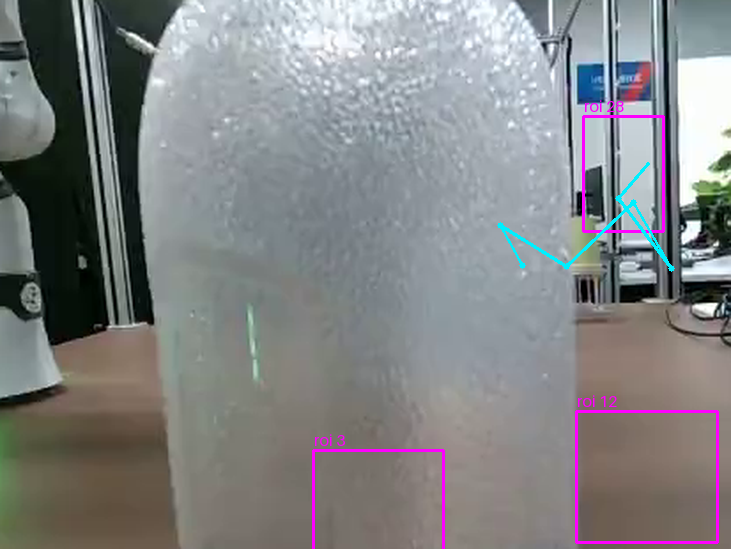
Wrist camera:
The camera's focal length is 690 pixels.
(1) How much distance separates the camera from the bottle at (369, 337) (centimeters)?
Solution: 11.8
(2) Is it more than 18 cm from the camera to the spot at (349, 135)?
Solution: No
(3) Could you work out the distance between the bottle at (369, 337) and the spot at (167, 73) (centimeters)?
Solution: 5.9
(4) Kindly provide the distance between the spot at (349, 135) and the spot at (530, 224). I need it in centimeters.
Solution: 3.8
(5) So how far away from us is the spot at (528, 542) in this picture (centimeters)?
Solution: 12.9
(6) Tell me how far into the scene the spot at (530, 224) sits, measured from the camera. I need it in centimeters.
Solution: 12.7
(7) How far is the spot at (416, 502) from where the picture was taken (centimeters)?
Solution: 12.1
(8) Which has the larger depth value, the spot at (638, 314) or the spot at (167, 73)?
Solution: spot at (638, 314)
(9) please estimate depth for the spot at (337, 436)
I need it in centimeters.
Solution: 12.0
